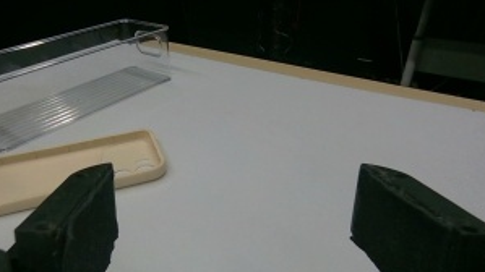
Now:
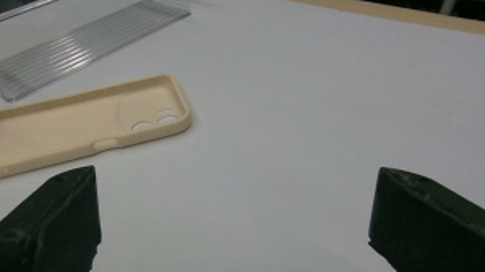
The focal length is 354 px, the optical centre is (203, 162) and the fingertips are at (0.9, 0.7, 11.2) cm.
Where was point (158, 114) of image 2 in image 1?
[136, 163]
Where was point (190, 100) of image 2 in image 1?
[165, 151]
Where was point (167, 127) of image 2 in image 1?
[144, 174]
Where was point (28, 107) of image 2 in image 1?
[18, 156]
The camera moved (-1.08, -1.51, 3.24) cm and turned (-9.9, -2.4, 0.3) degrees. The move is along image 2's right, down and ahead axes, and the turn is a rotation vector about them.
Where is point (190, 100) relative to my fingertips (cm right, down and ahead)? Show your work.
Match in image 1: (165, 151)
Lens distortion: small, but the point shifts too little to triangulate reliably
Depth ≈ 31.0 cm
Right of the camera = (x - centre x) * depth / focal length = (190 - 203) * 31.0 / 354 = -1.1 cm
Down from the camera = (y - centre y) * depth / focal length = (100 - 162) * 31.0 / 354 = -5.4 cm
Offset = (right, down, depth) - fingertips = (-1.1, -5.4, 31.0) - (0.9, 0.7, 11.2) = (-2.0, -6.1, 19.8) cm
Between the fingers? no
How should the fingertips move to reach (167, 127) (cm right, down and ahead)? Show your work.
Match in image 1: (144, 174)
Lens distortion: small, but the point shifts too little to triangulate reliably
Depth ≈ 27.1 cm
Right of the camera = (x - centre x) * depth / focal length = (167 - 203) * 27.1 / 354 = -2.8 cm
Down from the camera = (y - centre y) * depth / focal length = (127 - 162) * 27.1 / 354 = -2.7 cm
Offset = (right, down, depth) - fingertips = (-2.8, -2.7, 27.1) - (0.9, 0.7, 11.2) = (-3.7, -3.4, 15.9) cm
Between the fingers? no
